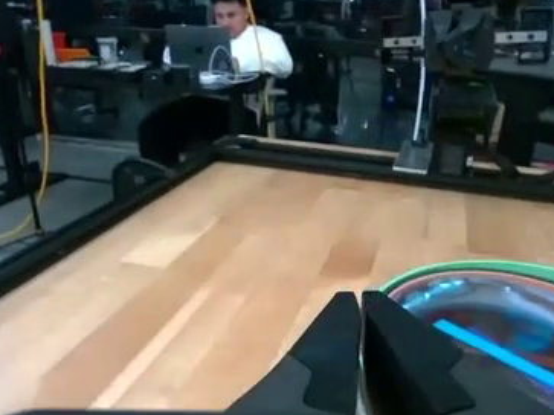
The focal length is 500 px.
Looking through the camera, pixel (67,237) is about 507 mm away.
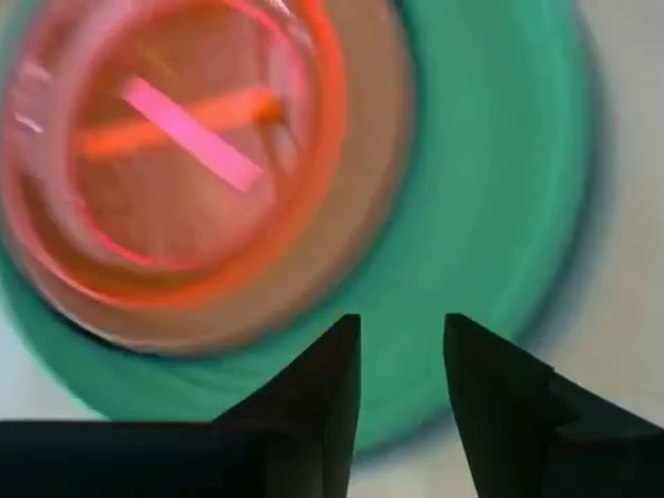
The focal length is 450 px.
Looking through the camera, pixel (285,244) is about 179 mm away.
